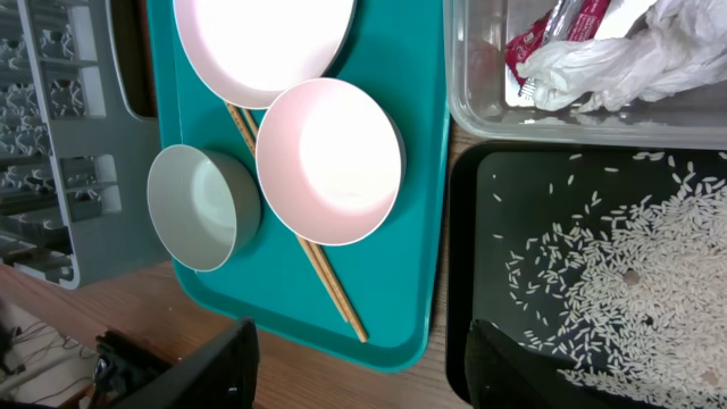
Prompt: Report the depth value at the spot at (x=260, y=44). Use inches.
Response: 12.5 in.

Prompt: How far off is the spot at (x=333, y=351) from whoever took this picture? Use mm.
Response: 341 mm.

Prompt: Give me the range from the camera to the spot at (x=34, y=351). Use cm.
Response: 262.8 cm.

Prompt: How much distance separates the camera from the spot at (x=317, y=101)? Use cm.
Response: 28.1 cm.

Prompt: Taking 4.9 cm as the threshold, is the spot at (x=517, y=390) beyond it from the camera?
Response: Yep.

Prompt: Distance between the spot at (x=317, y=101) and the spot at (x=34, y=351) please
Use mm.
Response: 3486 mm.

